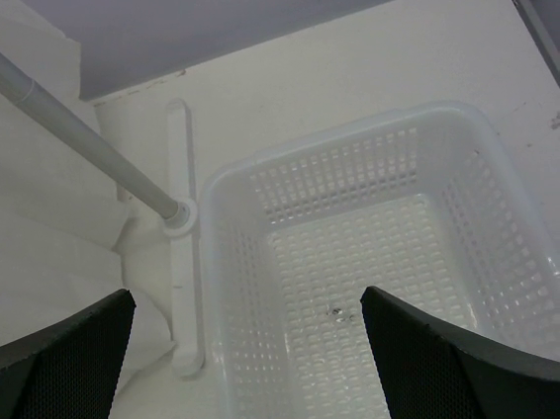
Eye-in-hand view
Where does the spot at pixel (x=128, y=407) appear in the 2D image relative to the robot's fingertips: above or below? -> below
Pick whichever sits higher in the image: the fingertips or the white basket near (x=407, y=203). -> the white basket near (x=407, y=203)
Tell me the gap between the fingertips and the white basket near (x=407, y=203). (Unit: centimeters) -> 31.7
